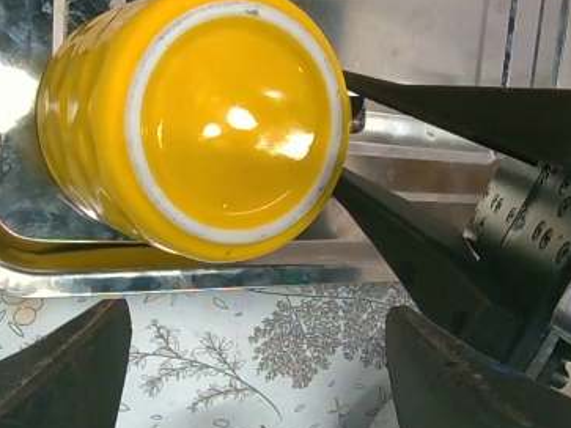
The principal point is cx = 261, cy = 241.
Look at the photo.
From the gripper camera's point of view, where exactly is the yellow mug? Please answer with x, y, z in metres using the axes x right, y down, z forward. (-0.018, -0.037, 0.171)
